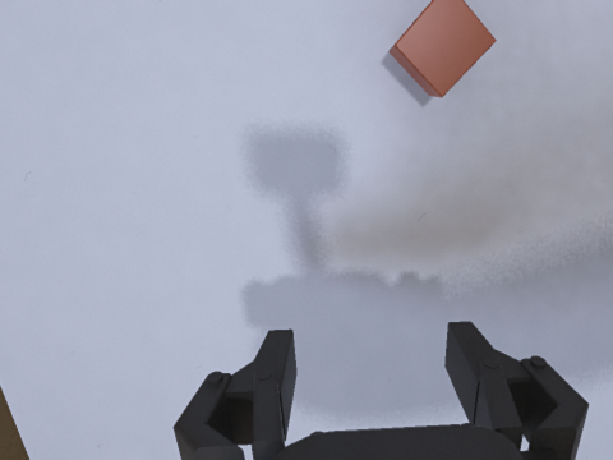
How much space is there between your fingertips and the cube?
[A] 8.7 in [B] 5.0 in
B
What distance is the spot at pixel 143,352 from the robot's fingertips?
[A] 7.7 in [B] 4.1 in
A
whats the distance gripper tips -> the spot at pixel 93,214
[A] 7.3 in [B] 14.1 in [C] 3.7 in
A
